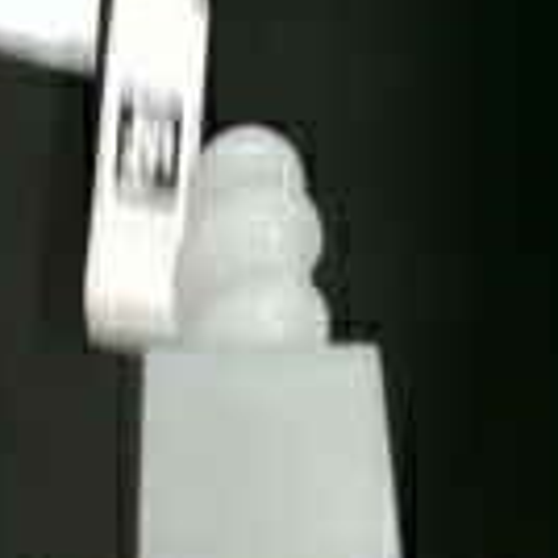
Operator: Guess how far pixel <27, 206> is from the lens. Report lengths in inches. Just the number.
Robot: 8.4
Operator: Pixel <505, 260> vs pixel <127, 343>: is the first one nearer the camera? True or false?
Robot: false
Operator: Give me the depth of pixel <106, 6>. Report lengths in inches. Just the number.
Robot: 9.1
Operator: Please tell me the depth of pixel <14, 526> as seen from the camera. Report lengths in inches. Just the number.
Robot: 7.8
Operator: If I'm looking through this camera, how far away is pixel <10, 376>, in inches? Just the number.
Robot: 8.1
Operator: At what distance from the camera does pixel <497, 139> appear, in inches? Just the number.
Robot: 10.2
